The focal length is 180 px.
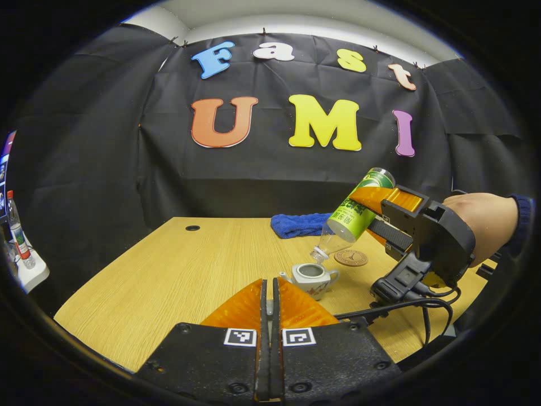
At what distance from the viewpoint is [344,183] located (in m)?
0.75

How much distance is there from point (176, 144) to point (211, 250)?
56.4cm

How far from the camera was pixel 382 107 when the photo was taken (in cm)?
68.0

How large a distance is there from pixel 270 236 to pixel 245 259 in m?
0.17

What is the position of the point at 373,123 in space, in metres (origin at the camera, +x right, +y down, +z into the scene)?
(0.508, -0.444, 0.699)

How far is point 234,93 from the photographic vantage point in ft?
2.29

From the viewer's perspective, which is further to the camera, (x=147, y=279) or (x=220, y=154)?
(x=220, y=154)

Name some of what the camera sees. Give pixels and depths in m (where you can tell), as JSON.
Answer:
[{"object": "bottle", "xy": [353, 216]}, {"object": "coaster", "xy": [350, 257], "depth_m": 0.399}, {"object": "blue cloth", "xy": [299, 224], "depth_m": 0.559}, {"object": "counter", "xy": [178, 277], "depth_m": 0.300}, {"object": "teapot", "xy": [310, 277], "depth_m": 0.245}]

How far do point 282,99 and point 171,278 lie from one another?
2.817 ft

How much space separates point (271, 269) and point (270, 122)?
66.2 cm

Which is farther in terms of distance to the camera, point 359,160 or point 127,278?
point 359,160

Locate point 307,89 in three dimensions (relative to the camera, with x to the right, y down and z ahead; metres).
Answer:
(0.179, -0.614, 0.691)

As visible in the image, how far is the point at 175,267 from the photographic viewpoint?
0.33 metres

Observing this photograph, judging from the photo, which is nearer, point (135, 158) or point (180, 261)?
point (180, 261)

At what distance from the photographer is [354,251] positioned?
1.429 feet

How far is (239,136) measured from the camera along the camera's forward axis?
71.9 centimetres

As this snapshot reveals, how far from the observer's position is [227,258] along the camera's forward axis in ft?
1.33

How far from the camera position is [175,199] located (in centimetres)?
73.0
